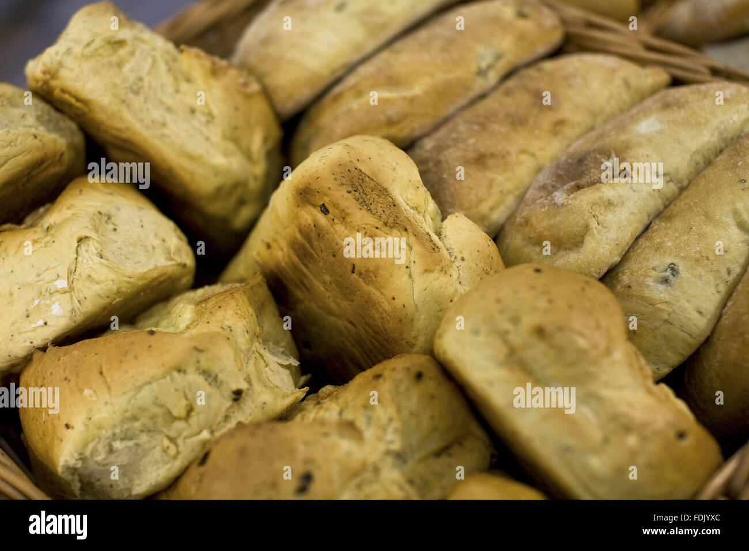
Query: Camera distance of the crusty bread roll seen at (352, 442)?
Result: The picture puts the crusty bread roll seen at (352, 442) at a depth of 11.9 in.
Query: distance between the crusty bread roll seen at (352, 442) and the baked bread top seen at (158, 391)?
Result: The crusty bread roll seen at (352, 442) and the baked bread top seen at (158, 391) are 3.1 in apart.
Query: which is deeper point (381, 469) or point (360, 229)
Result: Comparing point (381, 469) with point (360, 229), the object at greater depth is point (360, 229).
